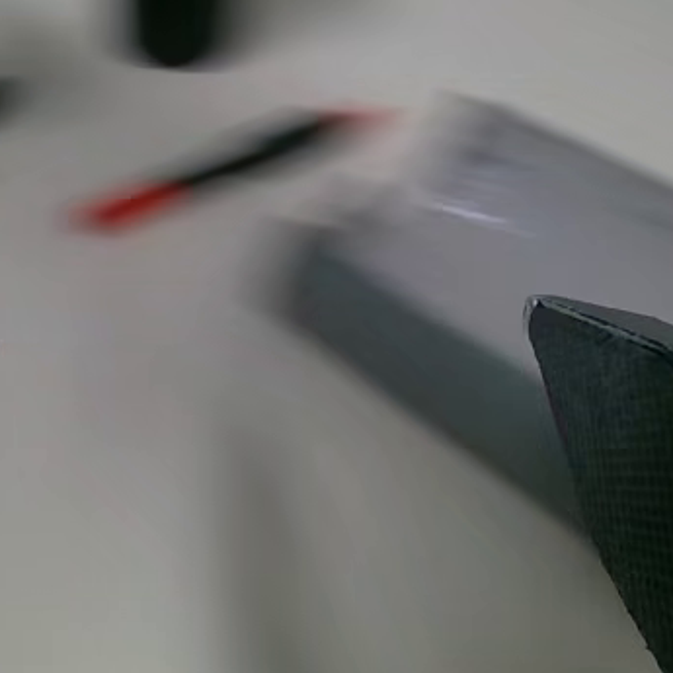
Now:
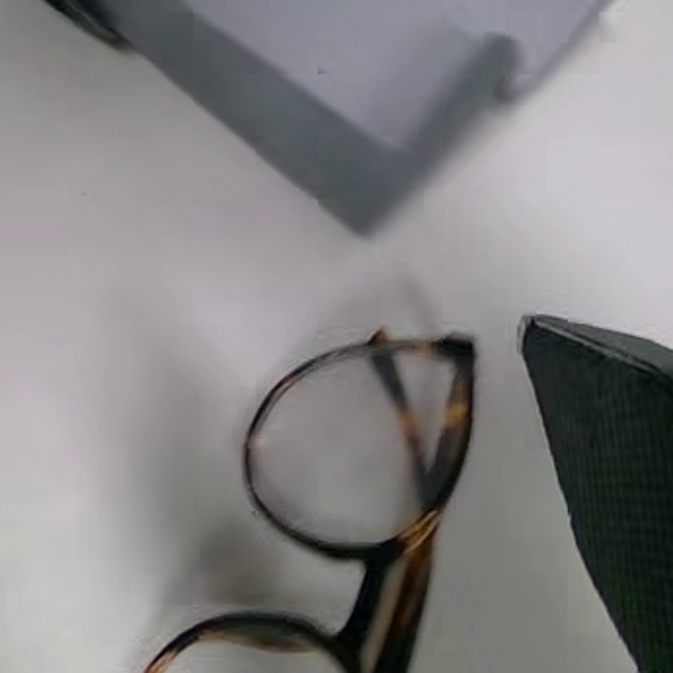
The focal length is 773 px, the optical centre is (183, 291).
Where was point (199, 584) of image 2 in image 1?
out of view
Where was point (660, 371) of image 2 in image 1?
on the gripper
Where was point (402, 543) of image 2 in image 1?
out of view
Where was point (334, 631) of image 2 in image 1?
out of view
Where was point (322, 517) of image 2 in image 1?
out of view
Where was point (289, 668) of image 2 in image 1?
out of view
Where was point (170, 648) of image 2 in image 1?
out of view
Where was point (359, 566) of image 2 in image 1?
out of view
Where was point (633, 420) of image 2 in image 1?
on the gripper
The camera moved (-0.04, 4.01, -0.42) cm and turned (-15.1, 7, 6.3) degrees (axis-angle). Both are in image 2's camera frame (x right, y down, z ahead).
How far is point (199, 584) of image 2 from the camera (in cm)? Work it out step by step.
Same point in image 1: out of view, so can't triangulate
Estimated depth ≈ 15.3 cm
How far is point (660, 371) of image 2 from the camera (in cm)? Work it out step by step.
Same point in image 1: it moves with the camera, so can't triangulate
Estimated depth ≈ 7.4 cm
